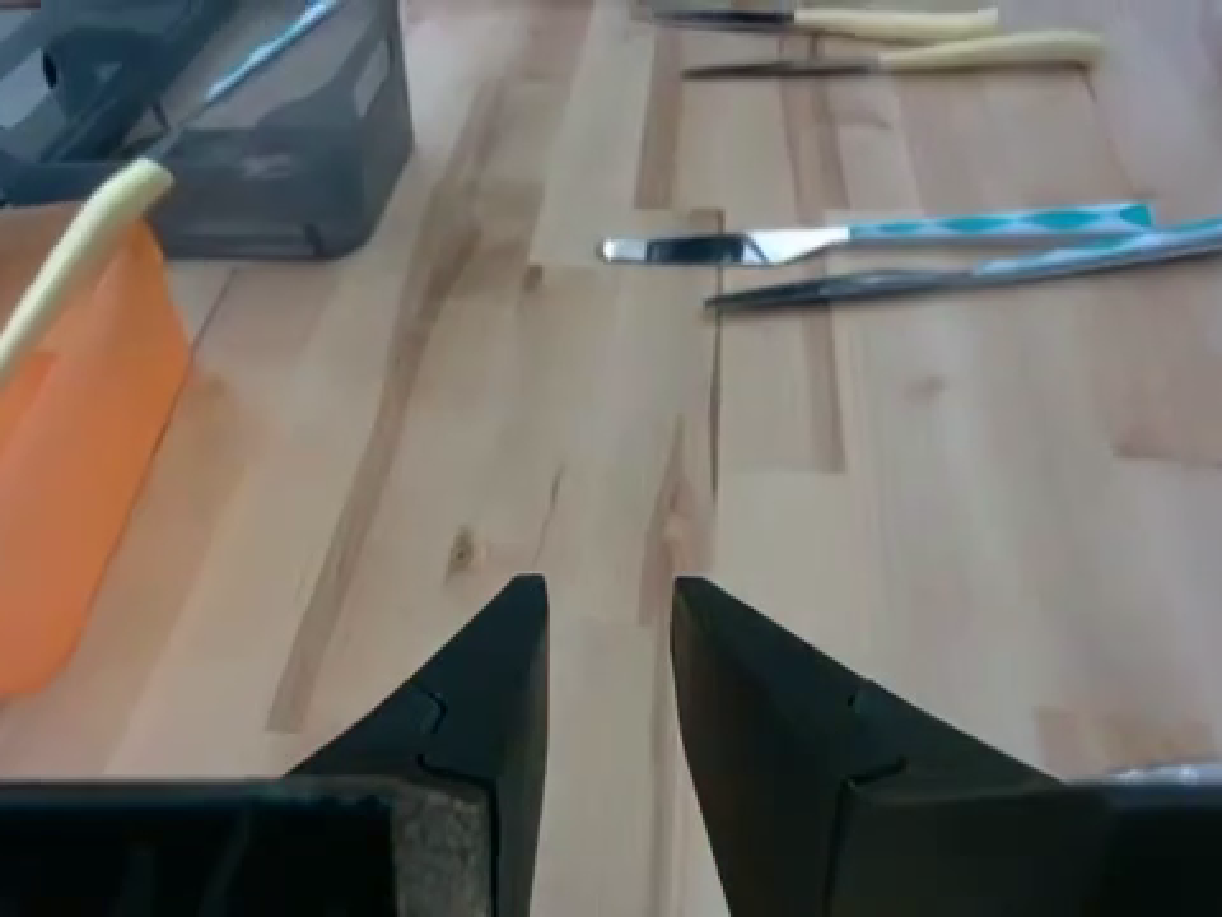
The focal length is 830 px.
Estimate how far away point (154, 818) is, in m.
0.03
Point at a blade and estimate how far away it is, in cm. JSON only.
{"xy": [770, 245], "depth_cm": 36.5}
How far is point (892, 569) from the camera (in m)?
0.26
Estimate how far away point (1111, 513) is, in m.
0.26
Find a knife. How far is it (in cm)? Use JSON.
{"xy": [1093, 220], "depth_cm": 34.3}
